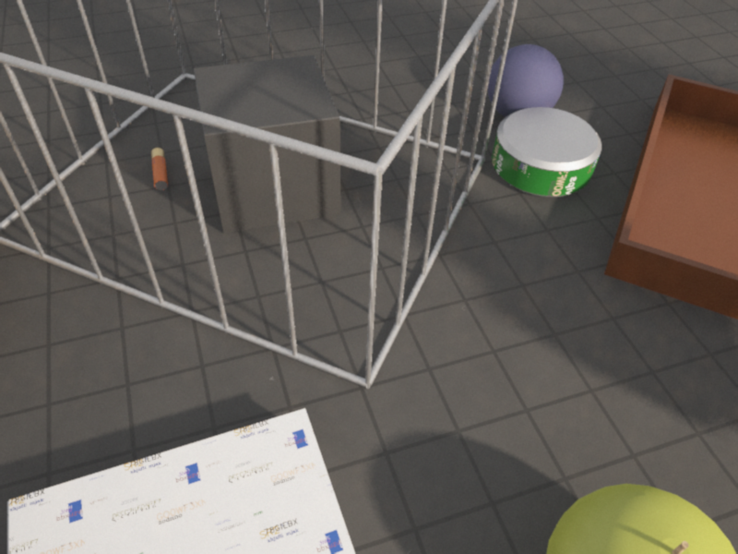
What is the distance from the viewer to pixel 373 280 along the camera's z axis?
1.027ft

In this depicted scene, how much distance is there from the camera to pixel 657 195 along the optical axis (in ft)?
1.693

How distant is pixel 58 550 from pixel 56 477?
60 millimetres

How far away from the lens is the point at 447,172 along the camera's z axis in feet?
1.749

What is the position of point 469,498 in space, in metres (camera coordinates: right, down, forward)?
(0.055, 0.122, 0.345)

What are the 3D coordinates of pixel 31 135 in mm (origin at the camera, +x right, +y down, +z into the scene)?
(-296, -124, 550)

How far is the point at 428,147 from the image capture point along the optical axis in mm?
555

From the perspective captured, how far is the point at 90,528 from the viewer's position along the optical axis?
30.2 cm

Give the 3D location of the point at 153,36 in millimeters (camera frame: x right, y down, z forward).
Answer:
(-231, -258, 671)

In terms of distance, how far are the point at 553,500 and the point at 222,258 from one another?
0.274 meters

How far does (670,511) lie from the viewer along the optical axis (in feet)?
0.879

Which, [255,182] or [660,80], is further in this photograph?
[660,80]

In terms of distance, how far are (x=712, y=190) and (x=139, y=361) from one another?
467mm

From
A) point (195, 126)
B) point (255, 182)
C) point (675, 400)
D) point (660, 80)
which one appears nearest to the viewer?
point (675, 400)

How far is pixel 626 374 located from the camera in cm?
40.2

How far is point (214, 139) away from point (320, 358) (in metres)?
0.160

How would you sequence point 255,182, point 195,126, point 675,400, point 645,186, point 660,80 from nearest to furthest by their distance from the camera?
point 675,400, point 255,182, point 645,186, point 195,126, point 660,80

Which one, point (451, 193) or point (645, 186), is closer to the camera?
point (451, 193)

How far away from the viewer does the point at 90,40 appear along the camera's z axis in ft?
1.611

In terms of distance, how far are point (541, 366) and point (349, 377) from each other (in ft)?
0.410

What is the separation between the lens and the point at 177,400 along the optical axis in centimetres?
38.0

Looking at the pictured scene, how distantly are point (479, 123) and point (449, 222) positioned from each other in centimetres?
7.7
